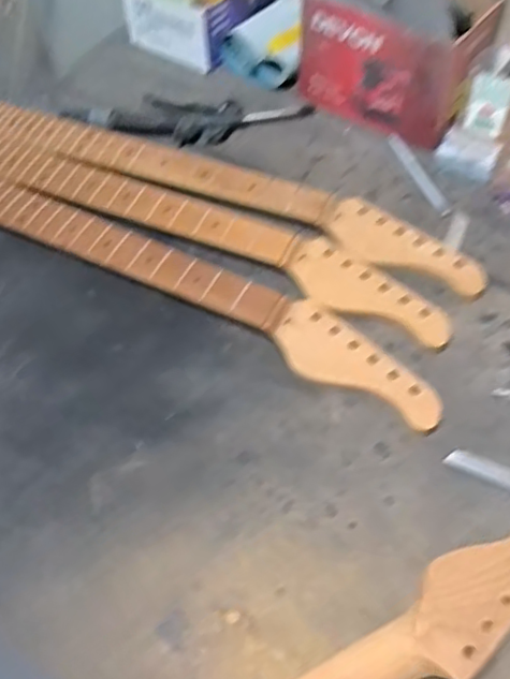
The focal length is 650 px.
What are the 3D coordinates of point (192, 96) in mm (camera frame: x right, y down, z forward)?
(-85, -331, 876)

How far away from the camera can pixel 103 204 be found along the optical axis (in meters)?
0.741

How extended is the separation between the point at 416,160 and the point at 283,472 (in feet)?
1.354

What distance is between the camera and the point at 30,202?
0.750m

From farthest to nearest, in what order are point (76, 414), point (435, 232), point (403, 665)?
1. point (435, 232)
2. point (76, 414)
3. point (403, 665)

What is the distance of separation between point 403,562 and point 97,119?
0.629 m

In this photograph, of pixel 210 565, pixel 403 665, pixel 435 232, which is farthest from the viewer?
pixel 435 232

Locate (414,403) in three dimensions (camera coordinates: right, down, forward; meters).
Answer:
(0.147, 0.059, 0.601)

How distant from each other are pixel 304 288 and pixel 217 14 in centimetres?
42.3

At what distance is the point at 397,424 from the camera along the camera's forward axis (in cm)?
60.0

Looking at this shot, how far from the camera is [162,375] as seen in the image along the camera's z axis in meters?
0.645

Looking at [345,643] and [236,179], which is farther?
[236,179]

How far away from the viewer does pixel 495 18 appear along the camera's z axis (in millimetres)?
727

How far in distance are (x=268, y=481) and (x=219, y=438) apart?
61 millimetres

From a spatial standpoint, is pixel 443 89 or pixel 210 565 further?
pixel 443 89

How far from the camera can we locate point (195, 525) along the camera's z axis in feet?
1.872

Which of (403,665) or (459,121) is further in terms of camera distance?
(459,121)

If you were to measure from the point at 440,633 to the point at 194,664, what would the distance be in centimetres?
18.8

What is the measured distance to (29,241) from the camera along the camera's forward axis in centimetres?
73.0

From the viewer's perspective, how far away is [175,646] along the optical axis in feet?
1.709

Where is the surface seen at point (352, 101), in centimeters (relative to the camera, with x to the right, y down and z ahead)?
(12.2, -29.8, 80.7)

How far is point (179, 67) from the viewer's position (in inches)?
35.19

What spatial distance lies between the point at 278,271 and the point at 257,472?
214mm
